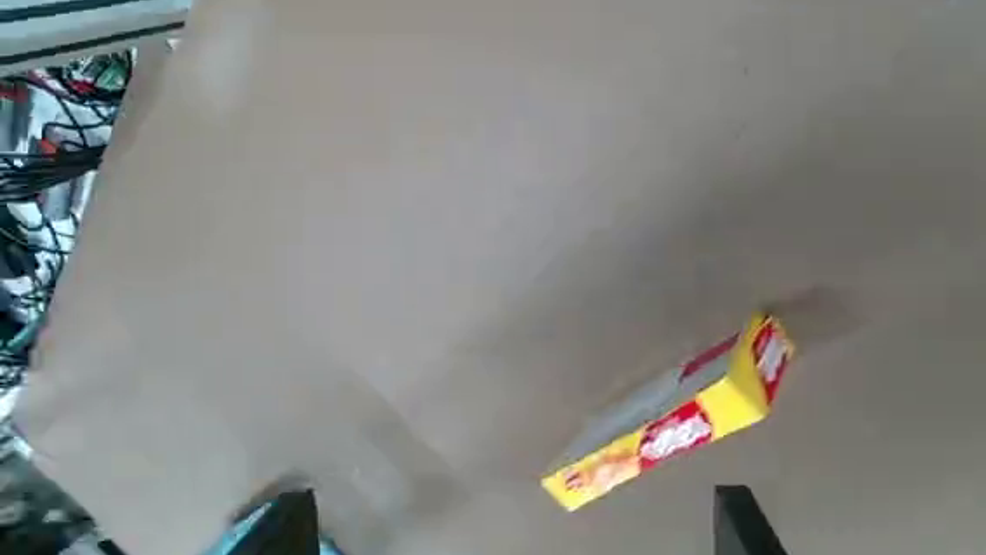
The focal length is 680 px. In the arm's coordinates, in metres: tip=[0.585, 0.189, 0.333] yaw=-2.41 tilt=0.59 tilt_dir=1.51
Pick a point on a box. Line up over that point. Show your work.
Box: pixel (717, 394)
Where the gripper would land: (774, 108)
Offset right in the image ≈ 0.003 m
Offset up in the image ≈ -0.158 m
Image right, in the arm's axes = (cos(yaw), sin(yaw)) = (cos(-2.41), sin(-2.41)) = (-0.744, -0.668)
Image up, in the arm's axes = (-sin(yaw), cos(yaw)) = (0.668, -0.744)
Move = offset right · image right + offset up · image up = 0.003 · (-0.744, -0.668) + (-0.158) · (0.668, -0.744) = (-0.108, 0.116) m
New position = tip + move = (0.585, 0.189) + (-0.108, 0.116) = (0.477, 0.305) m
Length of the move = √((-0.108)² + 0.116²) = 0.158 m
Lined up before moving (within 0.02 m)? 0.158 ≥ 0.02, so no
